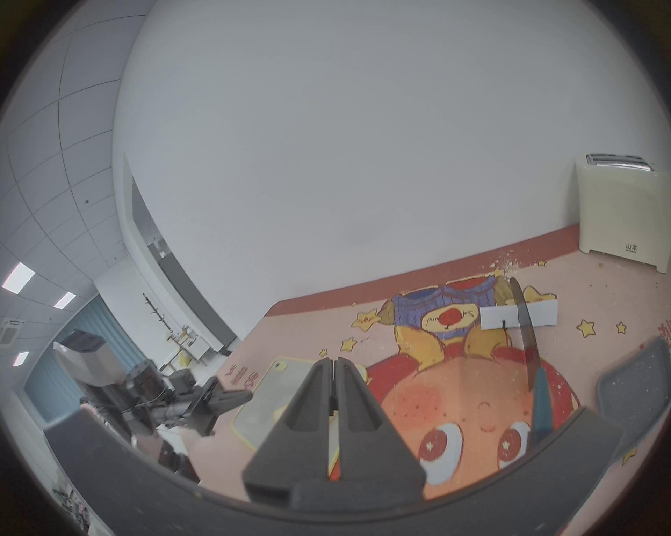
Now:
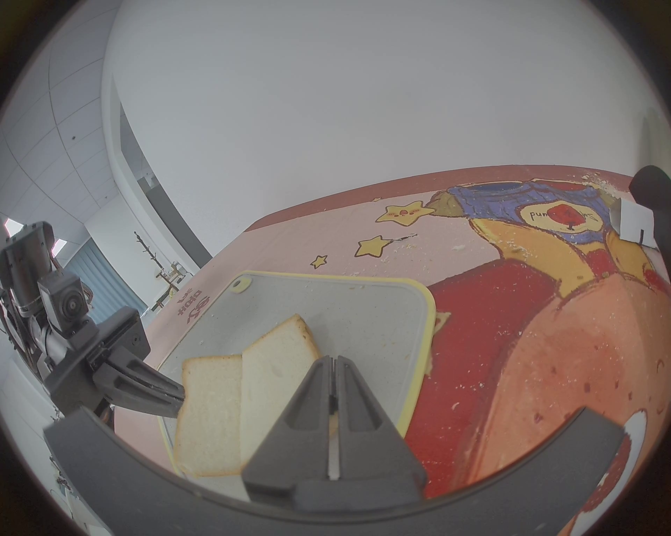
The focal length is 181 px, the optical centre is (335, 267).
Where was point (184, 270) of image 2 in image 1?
[194, 334]
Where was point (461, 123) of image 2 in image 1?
[402, 245]
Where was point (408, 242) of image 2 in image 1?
[363, 343]
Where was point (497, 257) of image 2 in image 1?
[397, 352]
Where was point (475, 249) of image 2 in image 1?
[389, 348]
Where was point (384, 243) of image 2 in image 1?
[353, 343]
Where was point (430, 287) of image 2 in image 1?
[366, 368]
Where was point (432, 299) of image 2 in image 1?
[365, 373]
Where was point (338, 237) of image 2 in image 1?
[332, 336]
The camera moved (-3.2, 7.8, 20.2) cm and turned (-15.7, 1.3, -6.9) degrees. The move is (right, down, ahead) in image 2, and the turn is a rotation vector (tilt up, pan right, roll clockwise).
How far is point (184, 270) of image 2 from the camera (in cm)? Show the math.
Match in image 1: (194, 334)
Lens distortion: too large to triangulate
Depth ≈ 232.9 cm
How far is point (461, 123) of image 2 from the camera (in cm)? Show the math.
Match in image 1: (402, 245)
Lens distortion: too large to triangulate
Depth ≈ 19.9 cm
